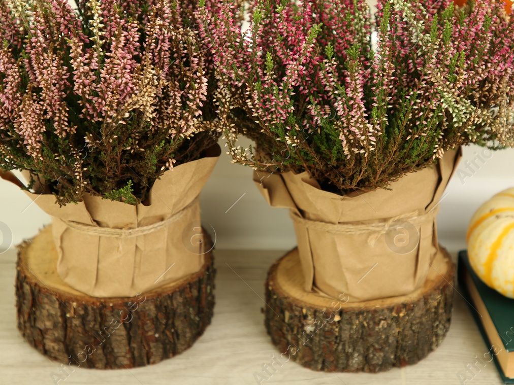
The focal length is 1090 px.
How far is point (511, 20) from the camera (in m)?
0.71
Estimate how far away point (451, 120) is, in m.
0.73
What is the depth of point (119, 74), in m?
0.68
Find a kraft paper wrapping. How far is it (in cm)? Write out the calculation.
Position in the image: (127, 246)
Opposite edges: (59, 266), (198, 207)
Size in the image = sqrt((198 - 59)^2 + (266 - 207)^2) = 151 px
Actual size ≈ 10.7 cm
Distance = focal length * actual size / size in the image = 1090 * 10.7 / 151 = 77.2 cm
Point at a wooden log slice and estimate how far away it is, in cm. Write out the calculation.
Position in the image: (106, 317)
Opposite edges: (17, 303), (207, 324)
Size in the image = sqrt((207 - 17)^2 + (324 - 303)^2) = 191 px
Actual size ≈ 13.9 cm
Distance = focal length * actual size / size in the image = 1090 * 13.9 / 191 = 79.3 cm
